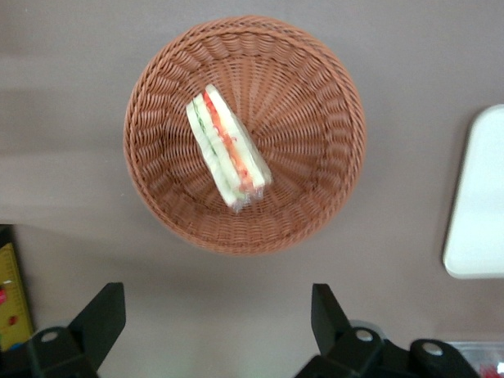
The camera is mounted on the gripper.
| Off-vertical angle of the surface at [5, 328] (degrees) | 1 |
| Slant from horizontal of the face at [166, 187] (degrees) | 59 |
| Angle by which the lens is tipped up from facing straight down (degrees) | 20 |
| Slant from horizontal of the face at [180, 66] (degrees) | 62 |
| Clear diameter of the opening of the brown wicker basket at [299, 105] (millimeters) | 273 |
